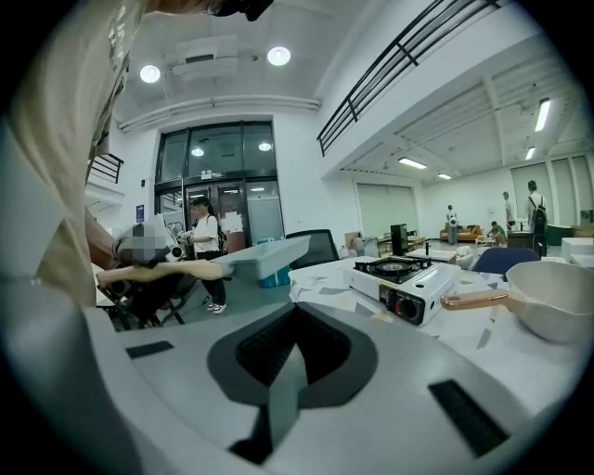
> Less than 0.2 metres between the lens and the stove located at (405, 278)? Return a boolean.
False
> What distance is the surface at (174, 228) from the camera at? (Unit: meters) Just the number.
2.76
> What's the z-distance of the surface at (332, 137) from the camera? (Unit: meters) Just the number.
3.09
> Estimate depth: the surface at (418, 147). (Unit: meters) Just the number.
2.28
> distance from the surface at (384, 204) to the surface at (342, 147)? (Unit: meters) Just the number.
2.97
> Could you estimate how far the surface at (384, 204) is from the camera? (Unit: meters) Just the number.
4.51
